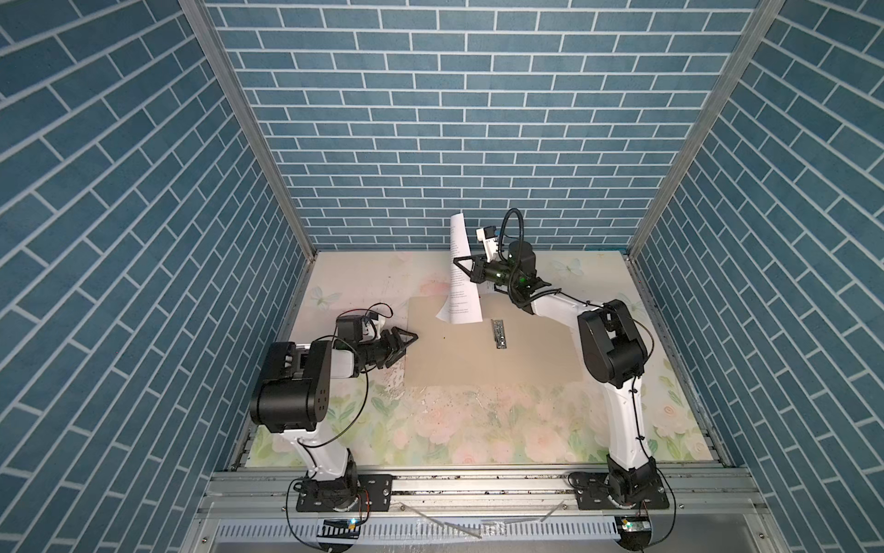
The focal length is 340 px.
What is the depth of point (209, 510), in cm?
73.3
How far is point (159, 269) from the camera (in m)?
0.64
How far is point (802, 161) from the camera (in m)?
0.66
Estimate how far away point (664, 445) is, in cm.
82.5
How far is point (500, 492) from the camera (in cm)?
76.6
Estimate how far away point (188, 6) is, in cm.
70.2
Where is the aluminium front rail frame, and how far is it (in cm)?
(430, 511), 74.0 cm
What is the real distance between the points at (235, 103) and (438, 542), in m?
1.12
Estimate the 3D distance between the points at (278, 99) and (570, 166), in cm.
81.8
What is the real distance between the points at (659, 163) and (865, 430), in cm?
75.6
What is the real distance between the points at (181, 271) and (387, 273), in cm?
58.8
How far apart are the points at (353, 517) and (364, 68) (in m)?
1.03
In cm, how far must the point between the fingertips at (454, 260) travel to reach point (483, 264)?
11.2
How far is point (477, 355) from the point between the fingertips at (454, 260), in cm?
27.4
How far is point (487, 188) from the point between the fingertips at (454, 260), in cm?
29.3
